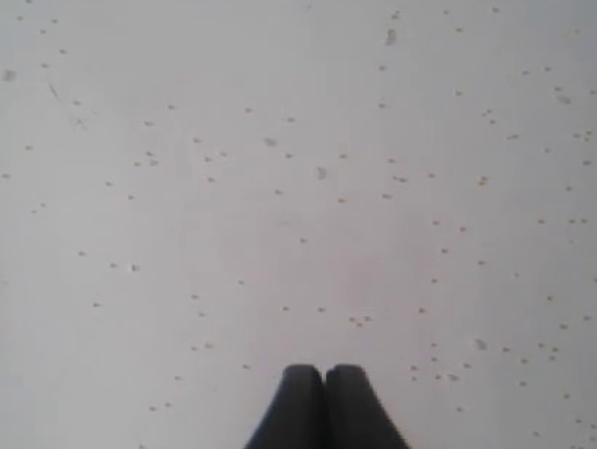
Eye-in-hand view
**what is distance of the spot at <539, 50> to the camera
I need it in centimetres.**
about 27.9 centimeters

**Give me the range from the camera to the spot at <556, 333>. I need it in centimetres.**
about 28.1 centimeters

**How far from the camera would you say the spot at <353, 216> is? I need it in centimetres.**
about 28.3 centimeters

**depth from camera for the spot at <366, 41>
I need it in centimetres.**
about 28.1 centimeters

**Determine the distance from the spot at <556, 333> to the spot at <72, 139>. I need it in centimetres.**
about 20.5 centimeters

